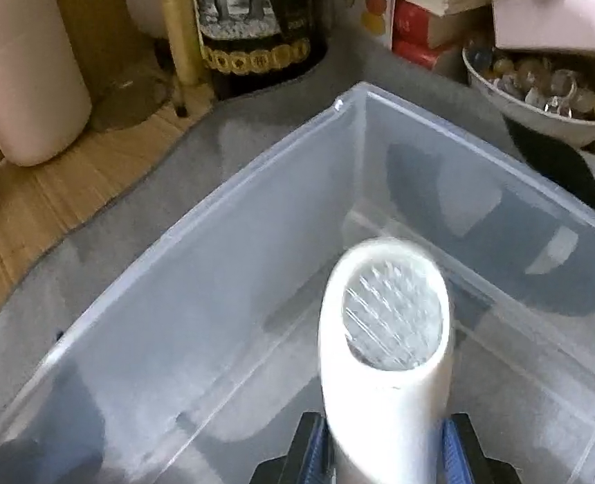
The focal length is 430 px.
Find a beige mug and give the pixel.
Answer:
[12, 66]

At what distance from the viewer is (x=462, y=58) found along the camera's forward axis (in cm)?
23.6

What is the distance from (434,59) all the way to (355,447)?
0.715 feet

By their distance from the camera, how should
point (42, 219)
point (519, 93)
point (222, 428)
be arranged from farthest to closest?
point (42, 219)
point (519, 93)
point (222, 428)

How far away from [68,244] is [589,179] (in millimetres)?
293

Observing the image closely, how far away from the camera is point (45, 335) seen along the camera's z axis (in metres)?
0.187

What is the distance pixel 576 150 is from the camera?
20.4 cm

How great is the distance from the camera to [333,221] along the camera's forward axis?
0.566ft

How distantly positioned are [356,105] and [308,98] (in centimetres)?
10.3

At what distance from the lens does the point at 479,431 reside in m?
0.137

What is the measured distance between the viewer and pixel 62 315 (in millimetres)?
192

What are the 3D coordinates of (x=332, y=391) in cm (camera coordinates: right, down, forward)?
(0.8, 3.8, 10.4)

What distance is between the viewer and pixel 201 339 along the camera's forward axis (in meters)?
0.145

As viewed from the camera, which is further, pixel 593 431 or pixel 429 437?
pixel 593 431

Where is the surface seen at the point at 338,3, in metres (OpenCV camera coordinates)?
(0.018, -0.151, 0.238)

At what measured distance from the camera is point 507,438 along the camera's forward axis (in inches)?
5.26

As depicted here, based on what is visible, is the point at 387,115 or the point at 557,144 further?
the point at 557,144

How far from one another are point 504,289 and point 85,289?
0.195m

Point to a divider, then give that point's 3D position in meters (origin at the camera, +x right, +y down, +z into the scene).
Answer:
[532,336], at (0.093, 0.036, 0.149)
